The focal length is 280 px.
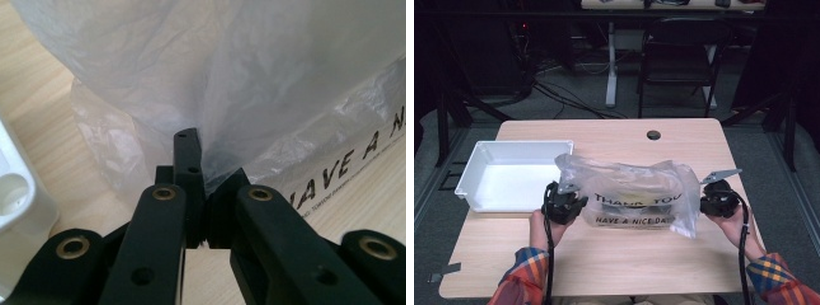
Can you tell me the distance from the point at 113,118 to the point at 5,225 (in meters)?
0.113

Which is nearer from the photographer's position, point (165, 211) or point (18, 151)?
point (165, 211)

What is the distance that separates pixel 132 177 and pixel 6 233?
8.8 centimetres

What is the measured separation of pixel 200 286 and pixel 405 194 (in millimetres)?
150

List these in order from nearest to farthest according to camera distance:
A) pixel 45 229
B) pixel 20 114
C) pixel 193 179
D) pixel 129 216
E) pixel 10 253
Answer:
pixel 193 179
pixel 10 253
pixel 45 229
pixel 129 216
pixel 20 114

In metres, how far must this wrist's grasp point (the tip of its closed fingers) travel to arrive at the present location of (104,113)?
0.108

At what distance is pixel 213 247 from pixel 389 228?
0.151m

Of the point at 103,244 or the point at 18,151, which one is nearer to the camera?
the point at 103,244

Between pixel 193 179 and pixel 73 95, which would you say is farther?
pixel 73 95

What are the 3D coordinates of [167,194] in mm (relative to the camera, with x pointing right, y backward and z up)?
(-10, -78, -12)

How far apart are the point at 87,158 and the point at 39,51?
118mm

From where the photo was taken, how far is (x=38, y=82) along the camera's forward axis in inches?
8.28

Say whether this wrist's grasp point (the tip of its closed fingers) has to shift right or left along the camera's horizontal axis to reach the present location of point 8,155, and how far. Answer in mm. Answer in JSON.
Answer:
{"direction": "left", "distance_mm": 73}

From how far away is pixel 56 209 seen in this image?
155mm

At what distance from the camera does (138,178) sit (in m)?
0.174

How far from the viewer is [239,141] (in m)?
0.111

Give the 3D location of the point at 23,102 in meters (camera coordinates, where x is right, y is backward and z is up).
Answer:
(-0.139, -0.200, 0.039)

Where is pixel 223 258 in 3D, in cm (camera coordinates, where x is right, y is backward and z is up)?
(1.2, -16.5, -6.3)

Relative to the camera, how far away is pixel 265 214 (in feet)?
0.229

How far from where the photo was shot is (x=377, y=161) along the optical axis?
205 mm

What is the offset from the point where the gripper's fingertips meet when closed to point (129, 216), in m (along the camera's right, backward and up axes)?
(-0.046, -0.057, -0.038)

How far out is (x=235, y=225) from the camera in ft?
0.275

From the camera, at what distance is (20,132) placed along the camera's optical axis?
0.187 metres

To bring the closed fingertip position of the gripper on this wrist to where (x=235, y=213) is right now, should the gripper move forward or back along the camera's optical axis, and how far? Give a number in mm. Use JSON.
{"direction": "back", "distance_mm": 34}

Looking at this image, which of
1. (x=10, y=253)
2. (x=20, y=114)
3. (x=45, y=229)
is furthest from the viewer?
(x=20, y=114)

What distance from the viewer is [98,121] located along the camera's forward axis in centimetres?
18.8

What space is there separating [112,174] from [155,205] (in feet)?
0.384
